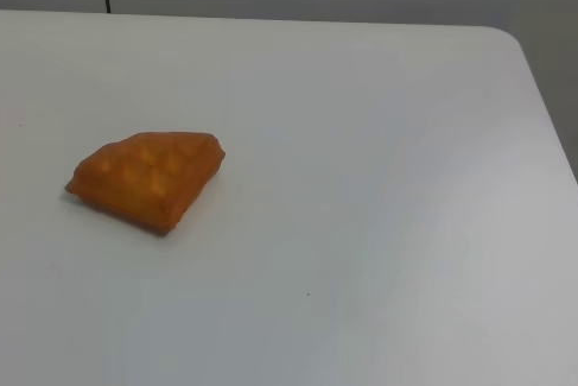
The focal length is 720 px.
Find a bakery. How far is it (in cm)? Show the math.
Position in the image: (148, 181)
Opposite edges: (113, 143), (192, 203)
Size in pixels = sqrt((192 - 113)^2 + (203 - 143)^2) = 99 px
Actual size: about 7.2 cm
Distance from the camera = focal length * actual size / size in pixels = 720 * 7.2 / 99 = 52.4 cm
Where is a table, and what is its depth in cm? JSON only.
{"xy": [386, 284], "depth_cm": 48.6}
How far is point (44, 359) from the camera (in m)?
0.433
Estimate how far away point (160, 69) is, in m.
0.623
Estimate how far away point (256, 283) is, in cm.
48.0
